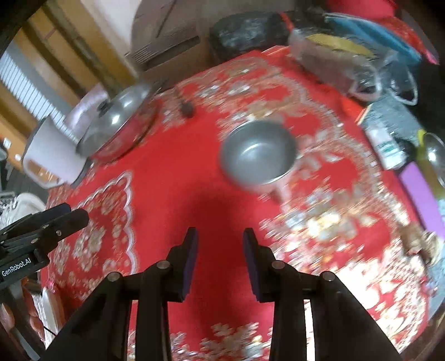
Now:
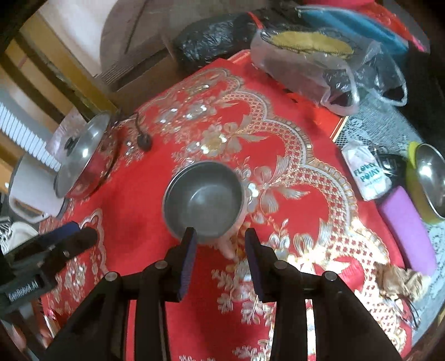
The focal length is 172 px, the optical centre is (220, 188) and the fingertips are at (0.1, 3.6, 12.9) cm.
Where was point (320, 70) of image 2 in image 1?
[351, 66]
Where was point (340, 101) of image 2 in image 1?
[365, 91]
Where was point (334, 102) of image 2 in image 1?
[361, 91]
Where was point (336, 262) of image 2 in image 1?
[367, 217]
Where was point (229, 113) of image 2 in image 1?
[271, 93]
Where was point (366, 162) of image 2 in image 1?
[386, 140]
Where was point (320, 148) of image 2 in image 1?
[349, 127]
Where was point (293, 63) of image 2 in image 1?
[327, 58]
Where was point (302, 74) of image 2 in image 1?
[335, 68]
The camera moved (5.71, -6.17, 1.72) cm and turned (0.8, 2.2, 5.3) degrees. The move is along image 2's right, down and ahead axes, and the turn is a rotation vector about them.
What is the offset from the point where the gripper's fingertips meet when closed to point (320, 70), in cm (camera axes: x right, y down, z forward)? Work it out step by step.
Same point in image 1: (351, 66)
Lens distortion: too large to triangulate
Depth ≈ 15.5 cm
Right of the camera ≈ 13.0 cm
Down from the camera ≈ -15.4 cm
Offset = (right, down, depth) − fingertips = (13.0, -15.4, 15.5) − (0.1, 3.6, 12.9) = (12.9, -19.0, 2.6) cm
Between the fingers? no
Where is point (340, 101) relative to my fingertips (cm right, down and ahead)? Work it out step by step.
Same point in image 1: (365, 91)
Lens distortion: too large to triangulate
Depth ≈ 17.8 cm
Right of the camera ≈ 17.0 cm
Down from the camera ≈ -12.4 cm
Offset = (right, down, depth) − fingertips = (17.0, -12.4, 17.8) − (0.1, 3.6, 12.9) = (16.9, -16.0, 4.9) cm
Between the fingers? no
